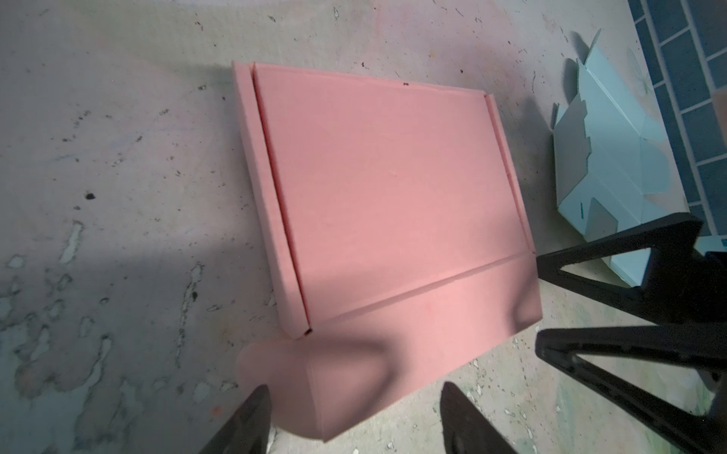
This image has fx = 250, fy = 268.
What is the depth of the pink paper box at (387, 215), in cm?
11.3
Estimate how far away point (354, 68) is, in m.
0.18
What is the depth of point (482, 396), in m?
0.18
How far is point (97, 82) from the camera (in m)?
0.12
